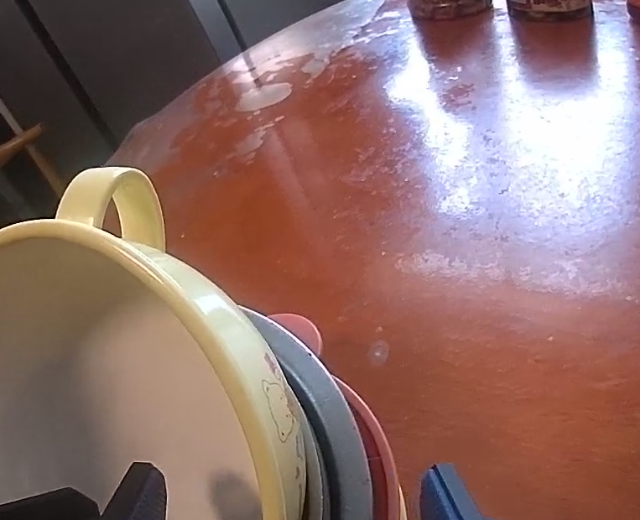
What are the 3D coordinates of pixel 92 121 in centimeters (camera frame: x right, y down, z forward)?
(-59.3, -38.6, 124.9)

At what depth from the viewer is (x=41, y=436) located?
0.128 m

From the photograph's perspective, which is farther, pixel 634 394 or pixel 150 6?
pixel 150 6

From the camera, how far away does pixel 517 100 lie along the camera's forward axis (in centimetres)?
35.3

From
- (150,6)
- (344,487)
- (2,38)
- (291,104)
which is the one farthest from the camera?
(2,38)

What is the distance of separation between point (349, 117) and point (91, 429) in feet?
1.099

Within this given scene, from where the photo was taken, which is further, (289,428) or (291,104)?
(291,104)

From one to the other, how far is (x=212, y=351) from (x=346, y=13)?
0.670 meters

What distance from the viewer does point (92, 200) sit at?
0.102 metres

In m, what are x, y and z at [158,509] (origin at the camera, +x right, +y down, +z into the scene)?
(-0.036, 0.055, 0.102)

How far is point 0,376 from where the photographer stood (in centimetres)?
12.1

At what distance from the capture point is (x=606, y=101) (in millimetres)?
321

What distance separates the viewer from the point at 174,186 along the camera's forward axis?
1.375ft

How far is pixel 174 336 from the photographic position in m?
0.118

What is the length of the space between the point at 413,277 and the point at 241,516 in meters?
0.167

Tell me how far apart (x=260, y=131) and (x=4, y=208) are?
60.86 inches

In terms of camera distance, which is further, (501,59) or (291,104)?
(291,104)

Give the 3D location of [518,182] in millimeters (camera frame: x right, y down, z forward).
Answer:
(115, -48, 284)

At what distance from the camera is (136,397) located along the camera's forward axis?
125mm

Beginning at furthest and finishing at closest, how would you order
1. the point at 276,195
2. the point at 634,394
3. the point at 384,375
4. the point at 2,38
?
the point at 2,38, the point at 276,195, the point at 384,375, the point at 634,394

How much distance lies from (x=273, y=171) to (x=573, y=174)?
21.0 cm

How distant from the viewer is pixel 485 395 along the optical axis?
0.195 metres

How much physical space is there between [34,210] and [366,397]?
1.828 meters
